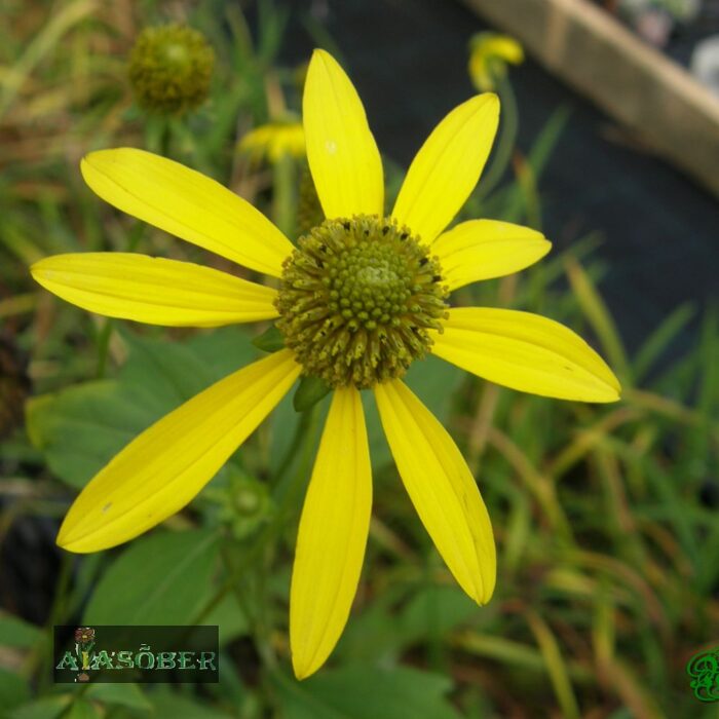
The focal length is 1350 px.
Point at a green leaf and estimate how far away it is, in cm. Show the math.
Location: (127, 400)
Edges: (41, 449), (244, 334)
Span in pixels = √((244 − 41)² + (449 − 334)²) = 233 px
Real span ≈ 3.2 cm
Distance from the camera = focal length × real span / span in pixels = 1350 × 3.2 / 233 = 18.5 cm
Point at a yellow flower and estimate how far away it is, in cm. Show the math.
Location: (335, 333)
Edges: (294, 667), (479, 97)
Span in pixels = √((479 − 294)² + (667 − 97)²) = 599 px
Real span ≈ 7.0 cm
Distance from the camera = focal length × real span / span in pixels = 1350 × 7.0 / 599 = 15.8 cm
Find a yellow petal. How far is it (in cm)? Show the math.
Location: (331, 535)
Edges: (308, 675), (353, 387)
Span in pixels = √((353 − 308)² + (675 − 387)²) = 291 px
Real span ≈ 3.2 cm
Distance from the camera = focal length × real span / span in pixels = 1350 × 3.2 / 291 = 14.8 cm
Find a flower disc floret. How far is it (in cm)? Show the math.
Location: (360, 301)
Edges: (325, 379), (394, 223)
Span in pixels = √((394 − 325)² + (379 − 223)²) = 171 px
Real span ≈ 2.0 cm
Distance from the camera = focal length × real span / span in pixels = 1350 × 2.0 / 171 = 15.8 cm
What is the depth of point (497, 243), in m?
0.166
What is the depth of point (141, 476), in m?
0.146
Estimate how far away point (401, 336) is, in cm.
15.9
